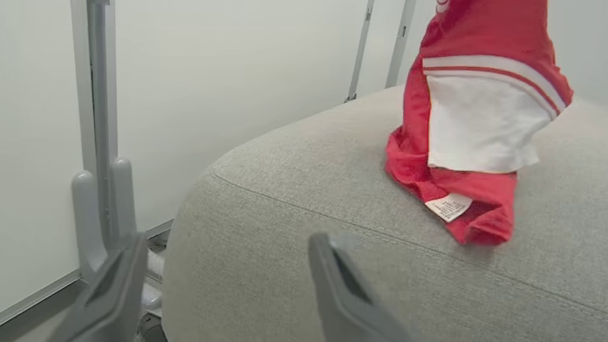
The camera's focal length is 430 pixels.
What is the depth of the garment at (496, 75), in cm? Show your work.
Real size ≈ 12.7 cm
Edges: (420, 49), (570, 101)
Apparent size = √((570 - 420)² + (101 - 49)²) = 159 px
Depth = focal length × real size / apparent size = 430 × 12.7 / 159 = 34.3 cm
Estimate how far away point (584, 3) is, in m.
1.076
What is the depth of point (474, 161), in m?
0.357
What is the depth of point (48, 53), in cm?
52.7
